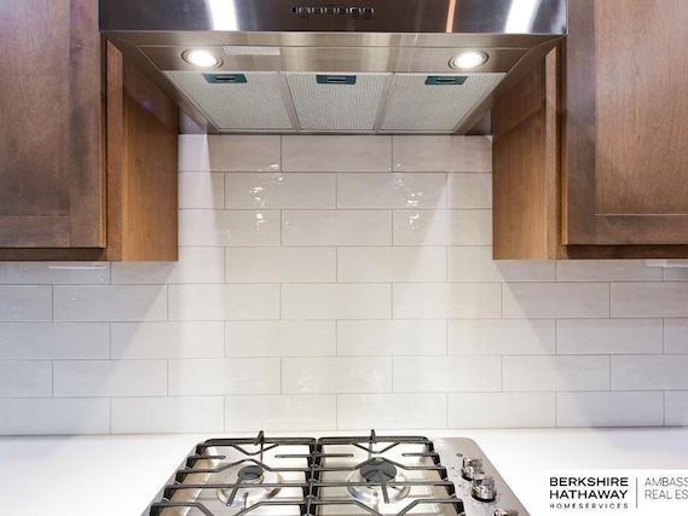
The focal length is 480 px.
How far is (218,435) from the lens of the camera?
51.2 inches

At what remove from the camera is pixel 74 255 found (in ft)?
3.09

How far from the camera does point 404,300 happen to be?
1.32m

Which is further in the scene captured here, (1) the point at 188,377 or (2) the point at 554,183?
(1) the point at 188,377

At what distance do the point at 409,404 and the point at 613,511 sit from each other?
53 cm

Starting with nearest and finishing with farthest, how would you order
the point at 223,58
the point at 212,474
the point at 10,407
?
the point at 223,58
the point at 212,474
the point at 10,407

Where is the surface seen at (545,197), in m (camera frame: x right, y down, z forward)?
(0.41, -0.12, 0.98)

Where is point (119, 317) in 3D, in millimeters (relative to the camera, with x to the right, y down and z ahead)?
(-608, 160, 1285)

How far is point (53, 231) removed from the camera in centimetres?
91

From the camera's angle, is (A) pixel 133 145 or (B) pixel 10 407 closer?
(A) pixel 133 145

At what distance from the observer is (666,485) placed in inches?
41.0

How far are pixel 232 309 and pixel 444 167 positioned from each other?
702 mm

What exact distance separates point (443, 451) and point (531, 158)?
706mm

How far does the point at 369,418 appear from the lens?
132 cm

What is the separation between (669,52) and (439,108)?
0.45 m

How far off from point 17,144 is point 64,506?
2.33 ft

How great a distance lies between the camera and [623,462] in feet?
3.72

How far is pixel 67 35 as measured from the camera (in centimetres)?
91

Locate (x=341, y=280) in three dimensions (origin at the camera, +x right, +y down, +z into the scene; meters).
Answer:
(-0.01, 0.06, 1.32)

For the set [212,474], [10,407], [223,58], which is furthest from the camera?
[10,407]

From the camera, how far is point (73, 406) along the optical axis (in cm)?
128

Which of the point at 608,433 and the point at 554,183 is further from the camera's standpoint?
the point at 608,433

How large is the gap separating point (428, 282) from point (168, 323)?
0.72 m
